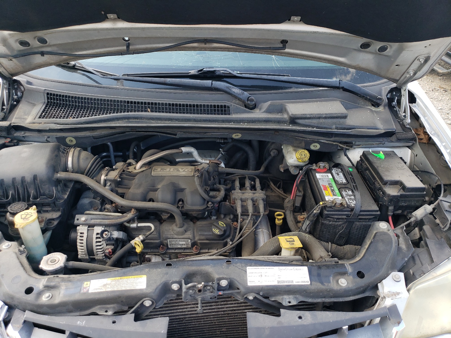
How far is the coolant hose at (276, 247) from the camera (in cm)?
97.5
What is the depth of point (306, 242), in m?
0.932
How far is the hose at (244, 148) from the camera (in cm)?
122.9
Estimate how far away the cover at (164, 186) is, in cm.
114.3
